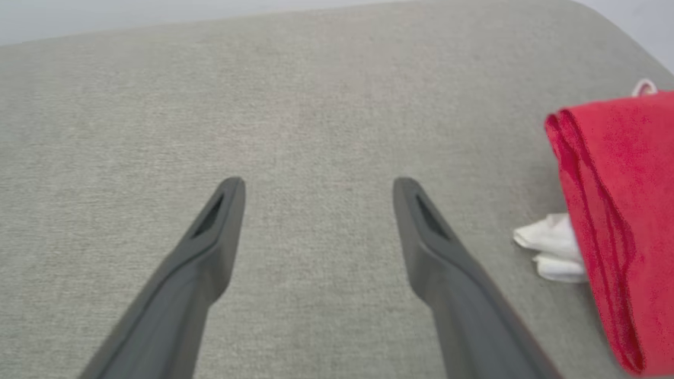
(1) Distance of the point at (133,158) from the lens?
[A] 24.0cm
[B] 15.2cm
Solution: A
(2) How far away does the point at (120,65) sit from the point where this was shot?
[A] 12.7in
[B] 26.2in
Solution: A
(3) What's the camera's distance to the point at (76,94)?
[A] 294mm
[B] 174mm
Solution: A
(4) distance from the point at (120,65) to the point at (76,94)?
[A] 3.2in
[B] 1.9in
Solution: B
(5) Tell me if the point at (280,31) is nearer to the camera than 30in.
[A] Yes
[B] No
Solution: A
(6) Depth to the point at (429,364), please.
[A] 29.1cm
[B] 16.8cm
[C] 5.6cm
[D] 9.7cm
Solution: B
